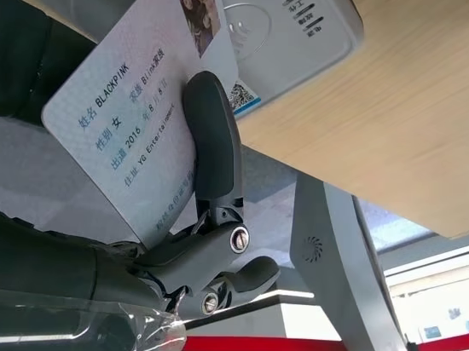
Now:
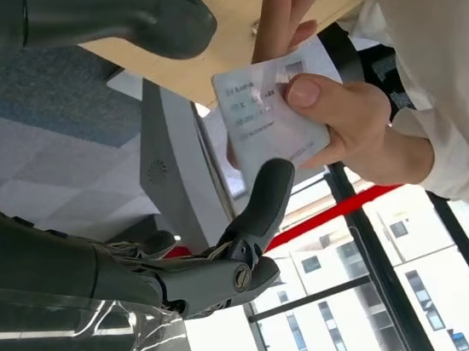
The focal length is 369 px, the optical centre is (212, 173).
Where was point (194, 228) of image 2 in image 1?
[355, 322]
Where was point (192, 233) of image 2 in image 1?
[352, 330]
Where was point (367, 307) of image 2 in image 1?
out of view
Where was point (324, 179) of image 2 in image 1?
out of view
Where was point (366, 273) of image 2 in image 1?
out of view
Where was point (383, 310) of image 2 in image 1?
out of view
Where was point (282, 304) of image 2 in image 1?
out of view
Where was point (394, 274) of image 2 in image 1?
out of view
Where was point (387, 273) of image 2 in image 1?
out of view
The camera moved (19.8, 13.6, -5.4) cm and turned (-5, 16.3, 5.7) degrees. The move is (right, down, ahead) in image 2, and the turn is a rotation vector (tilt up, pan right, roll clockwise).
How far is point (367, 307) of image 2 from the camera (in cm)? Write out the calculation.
In image 1: out of view, so can't triangulate
Depth by eye ≈ 338.9 cm
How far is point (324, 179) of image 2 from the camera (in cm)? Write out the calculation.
In image 1: out of view, so can't triangulate
Depth by eye ≈ 388.9 cm
